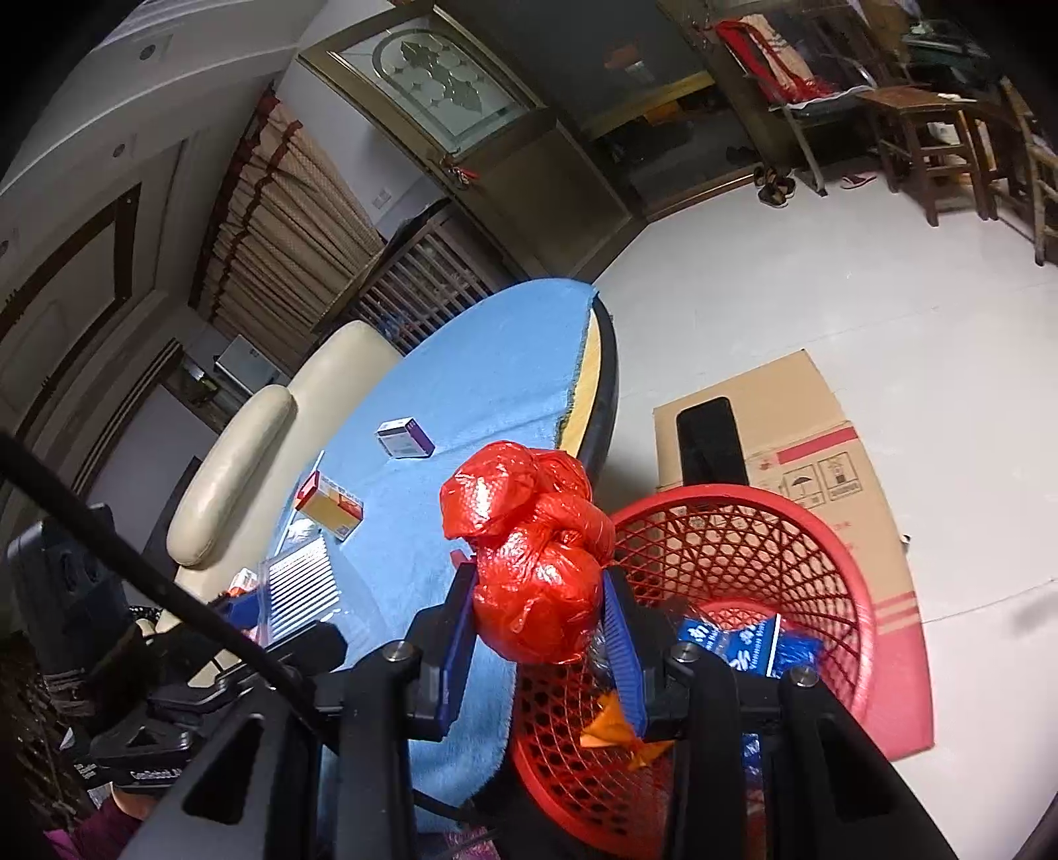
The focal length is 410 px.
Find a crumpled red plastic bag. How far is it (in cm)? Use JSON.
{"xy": [529, 550], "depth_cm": 11.1}
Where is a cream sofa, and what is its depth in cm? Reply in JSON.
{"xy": [265, 437], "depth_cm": 85.3}
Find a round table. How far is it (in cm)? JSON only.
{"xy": [606, 371], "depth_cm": 33.9}
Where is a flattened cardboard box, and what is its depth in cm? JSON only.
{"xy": [834, 464], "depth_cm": 32.7}
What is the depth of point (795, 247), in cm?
117.9
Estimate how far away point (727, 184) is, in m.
1.840
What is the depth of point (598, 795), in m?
0.201
